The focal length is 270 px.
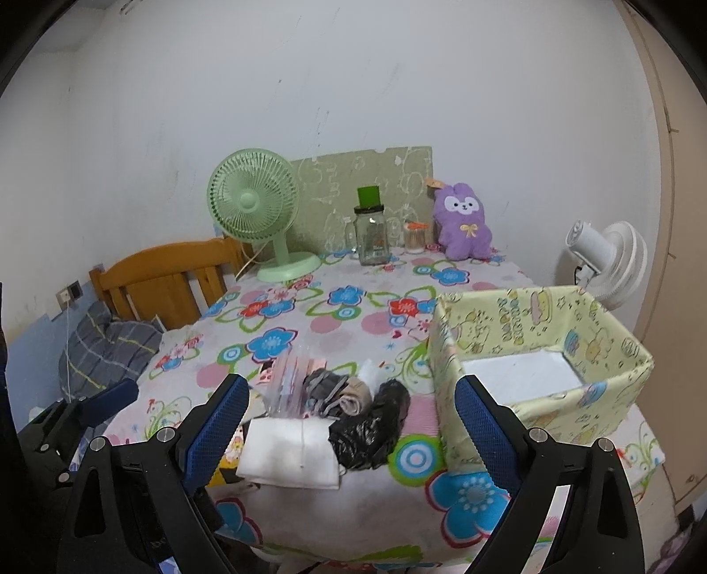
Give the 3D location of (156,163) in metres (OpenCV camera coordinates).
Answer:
(-0.672, -0.481, 0.668)

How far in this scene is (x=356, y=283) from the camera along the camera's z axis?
563 millimetres

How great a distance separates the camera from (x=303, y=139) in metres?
0.640

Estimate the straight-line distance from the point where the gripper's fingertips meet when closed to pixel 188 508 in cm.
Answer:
9.7

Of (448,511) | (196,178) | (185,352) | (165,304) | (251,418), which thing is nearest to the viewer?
(448,511)

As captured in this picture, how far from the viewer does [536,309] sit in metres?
0.257

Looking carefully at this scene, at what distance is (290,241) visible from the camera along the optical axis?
785 mm

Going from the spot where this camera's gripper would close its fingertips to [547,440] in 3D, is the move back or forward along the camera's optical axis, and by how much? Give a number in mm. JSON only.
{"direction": "back", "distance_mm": 70}

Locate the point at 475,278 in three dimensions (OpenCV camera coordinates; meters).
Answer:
(0.252, -0.049, 0.513)

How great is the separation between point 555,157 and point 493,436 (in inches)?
35.24

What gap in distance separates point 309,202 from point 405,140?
320 millimetres

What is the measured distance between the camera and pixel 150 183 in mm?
702

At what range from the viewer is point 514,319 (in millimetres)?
266

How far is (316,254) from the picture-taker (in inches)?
31.36

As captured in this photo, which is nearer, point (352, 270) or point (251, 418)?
point (251, 418)

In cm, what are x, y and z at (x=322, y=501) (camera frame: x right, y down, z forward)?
(-2.5, 16.9, 18.5)

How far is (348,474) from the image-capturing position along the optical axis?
208mm

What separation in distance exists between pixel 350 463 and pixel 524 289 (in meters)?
0.246

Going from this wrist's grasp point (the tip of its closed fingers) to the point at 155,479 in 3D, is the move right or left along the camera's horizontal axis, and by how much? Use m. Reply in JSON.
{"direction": "left", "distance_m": 0.052}

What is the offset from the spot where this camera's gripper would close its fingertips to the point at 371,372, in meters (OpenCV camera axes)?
(0.020, 0.036, 0.147)

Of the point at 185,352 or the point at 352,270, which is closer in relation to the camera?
the point at 185,352

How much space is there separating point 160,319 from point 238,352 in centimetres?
81.4

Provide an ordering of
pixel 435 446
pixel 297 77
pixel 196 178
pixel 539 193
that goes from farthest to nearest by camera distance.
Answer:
pixel 196 178 → pixel 539 193 → pixel 297 77 → pixel 435 446

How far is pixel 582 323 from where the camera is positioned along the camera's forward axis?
0.228 m

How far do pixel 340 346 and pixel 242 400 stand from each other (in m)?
0.281

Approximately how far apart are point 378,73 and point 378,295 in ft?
1.955

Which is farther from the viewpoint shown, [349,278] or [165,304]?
[165,304]
